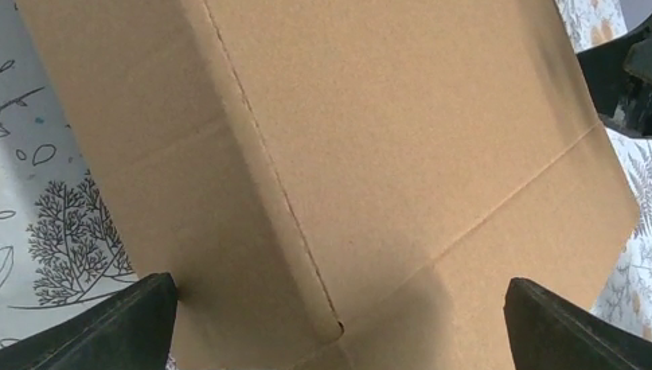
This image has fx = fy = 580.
Q: i need the depth for the spot at [452, 116]
(Unit: inches) No need to be exact.
A: about 7 in
Q: Find the depth of the spot at [518, 232]. (Unit: inches) No need to be exact.
A: about 8 in
Q: What is the direct line distance between the spot at [472, 66] and the spot at [522, 46], in inches? No need to be exact.
A: about 2 in
